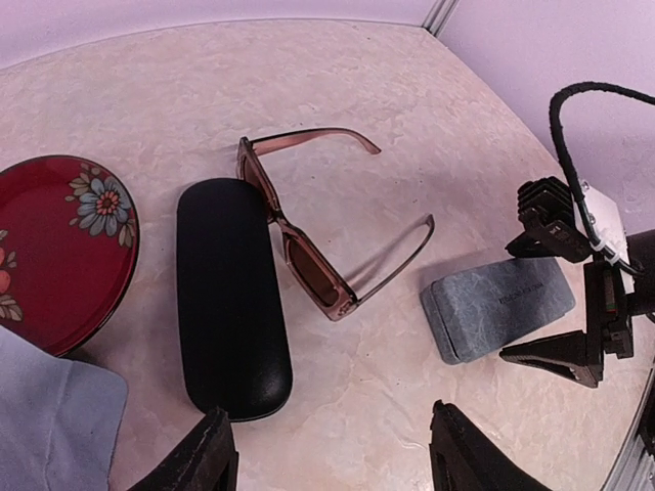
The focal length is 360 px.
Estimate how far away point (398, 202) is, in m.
0.33
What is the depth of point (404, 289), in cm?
27.8
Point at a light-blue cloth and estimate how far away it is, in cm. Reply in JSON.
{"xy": [62, 406], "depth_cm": 15.7}
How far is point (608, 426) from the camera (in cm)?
27.2
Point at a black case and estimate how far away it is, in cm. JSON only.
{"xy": [232, 332], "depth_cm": 18.8}
